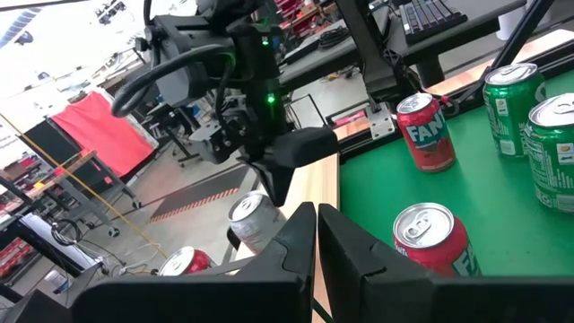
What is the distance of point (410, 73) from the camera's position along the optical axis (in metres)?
0.561

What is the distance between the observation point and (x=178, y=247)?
2644 millimetres

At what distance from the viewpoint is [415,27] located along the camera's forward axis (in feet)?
2.822

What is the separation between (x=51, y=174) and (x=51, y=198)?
41.4cm

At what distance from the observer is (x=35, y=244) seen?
274.6 cm

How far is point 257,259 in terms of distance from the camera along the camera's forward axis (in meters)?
0.064

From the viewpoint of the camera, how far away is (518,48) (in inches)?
20.04

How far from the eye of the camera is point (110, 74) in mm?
4986

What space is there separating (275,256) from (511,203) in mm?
425

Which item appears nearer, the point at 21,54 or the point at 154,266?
the point at 154,266

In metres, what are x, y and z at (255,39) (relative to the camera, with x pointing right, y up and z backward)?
(-0.035, 0.128, -0.298)

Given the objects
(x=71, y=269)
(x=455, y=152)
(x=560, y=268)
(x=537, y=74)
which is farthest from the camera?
(x=71, y=269)

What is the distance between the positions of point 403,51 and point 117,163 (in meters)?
5.245

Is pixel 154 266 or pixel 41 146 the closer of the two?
pixel 154 266

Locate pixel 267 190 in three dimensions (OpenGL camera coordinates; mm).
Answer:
(-28, -33, -367)

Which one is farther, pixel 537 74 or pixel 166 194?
pixel 166 194

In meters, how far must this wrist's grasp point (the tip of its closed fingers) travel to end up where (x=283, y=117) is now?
0.234

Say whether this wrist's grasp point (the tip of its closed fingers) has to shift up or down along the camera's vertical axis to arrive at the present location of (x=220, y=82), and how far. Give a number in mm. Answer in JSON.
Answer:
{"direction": "up", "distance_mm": 96}

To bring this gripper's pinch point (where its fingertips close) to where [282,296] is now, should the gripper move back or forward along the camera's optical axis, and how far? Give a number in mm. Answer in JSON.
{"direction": "back", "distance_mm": 75}

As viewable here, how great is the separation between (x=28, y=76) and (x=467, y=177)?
19.561ft

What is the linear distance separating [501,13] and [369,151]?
0.533 meters

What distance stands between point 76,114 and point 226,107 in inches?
216.54

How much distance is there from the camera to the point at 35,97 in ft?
14.667

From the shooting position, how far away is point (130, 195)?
4213 mm

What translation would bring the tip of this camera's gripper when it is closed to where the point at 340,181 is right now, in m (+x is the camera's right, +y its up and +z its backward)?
(0.097, -0.018, -0.504)

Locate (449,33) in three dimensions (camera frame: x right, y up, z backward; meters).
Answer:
(0.443, 0.361, -0.797)

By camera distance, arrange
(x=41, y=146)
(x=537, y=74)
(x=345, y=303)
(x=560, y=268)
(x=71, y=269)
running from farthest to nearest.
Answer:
1. (x=41, y=146)
2. (x=71, y=269)
3. (x=537, y=74)
4. (x=560, y=268)
5. (x=345, y=303)
